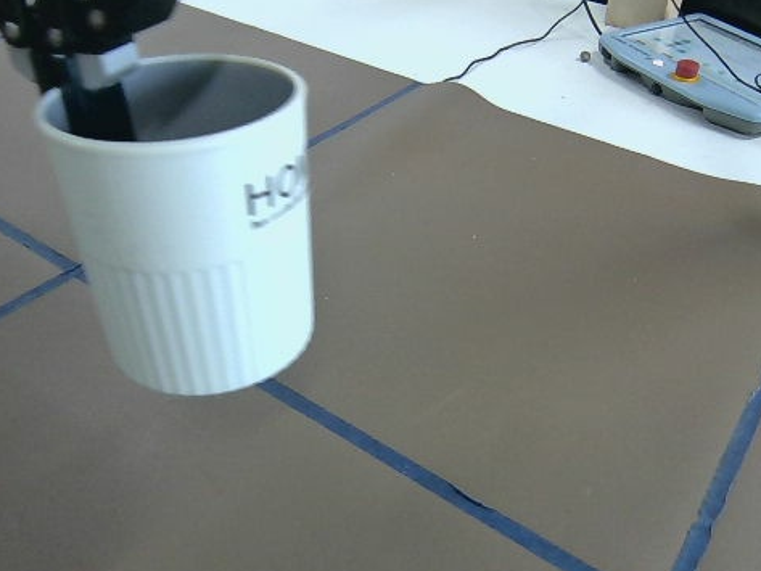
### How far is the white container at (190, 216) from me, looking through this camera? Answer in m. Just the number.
0.241

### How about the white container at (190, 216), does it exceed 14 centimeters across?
Nope.

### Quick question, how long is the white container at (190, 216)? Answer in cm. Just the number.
12.4

